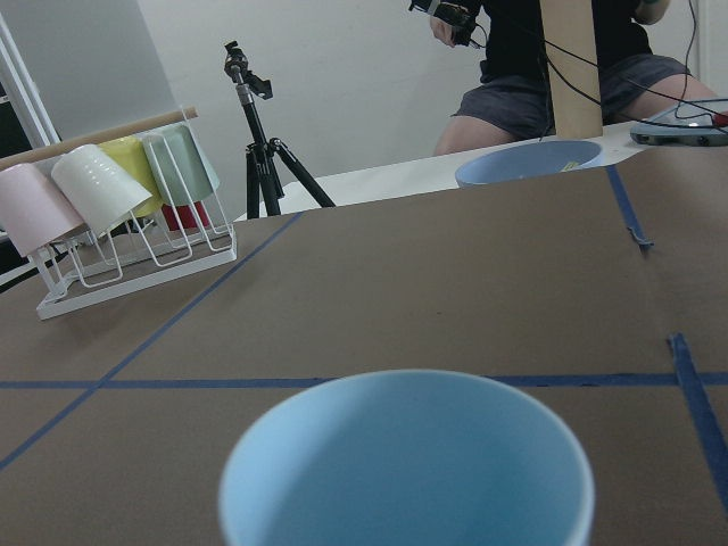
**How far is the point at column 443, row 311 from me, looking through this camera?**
0.391 meters

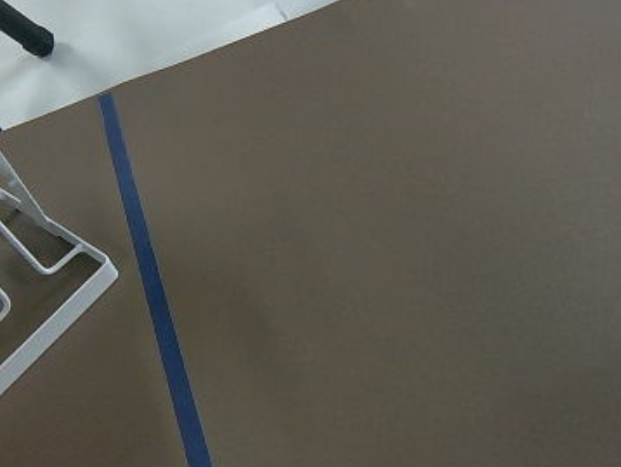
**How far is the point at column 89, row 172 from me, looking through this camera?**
0.492 meters

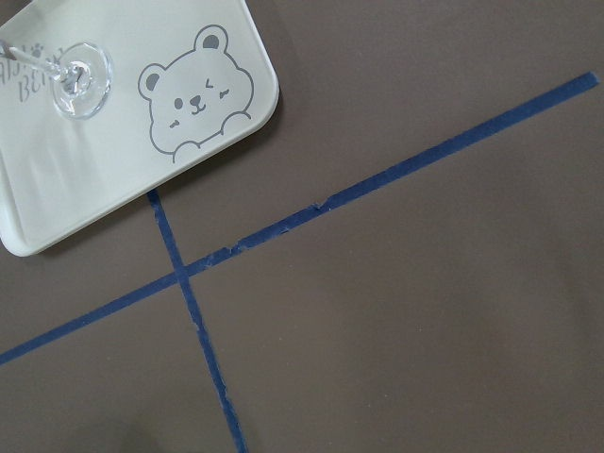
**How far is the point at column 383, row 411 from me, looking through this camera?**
0.305 meters

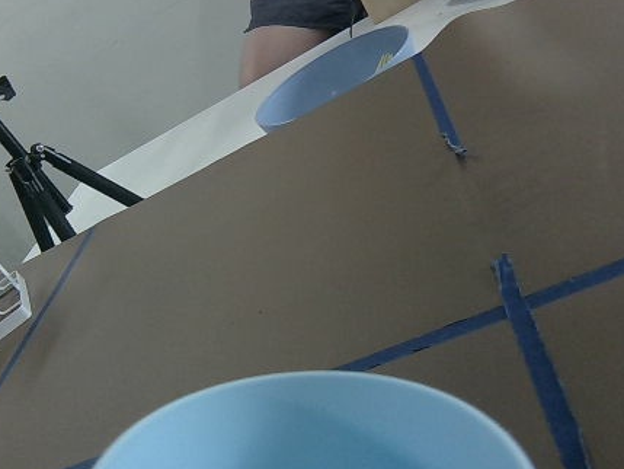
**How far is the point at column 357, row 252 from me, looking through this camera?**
0.421 meters

